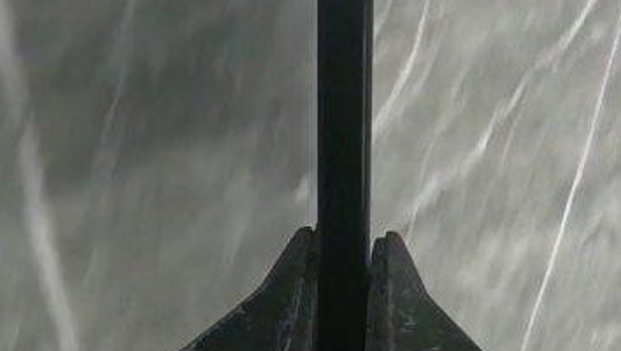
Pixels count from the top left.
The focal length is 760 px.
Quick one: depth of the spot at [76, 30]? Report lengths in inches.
6.6 inches.

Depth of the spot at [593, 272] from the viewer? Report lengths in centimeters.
30.8 centimeters.

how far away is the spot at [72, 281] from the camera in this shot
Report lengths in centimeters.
18.5 centimeters.

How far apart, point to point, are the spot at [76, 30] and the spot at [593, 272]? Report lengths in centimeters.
23.1 centimeters.

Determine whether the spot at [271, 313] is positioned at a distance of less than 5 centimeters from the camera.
No.

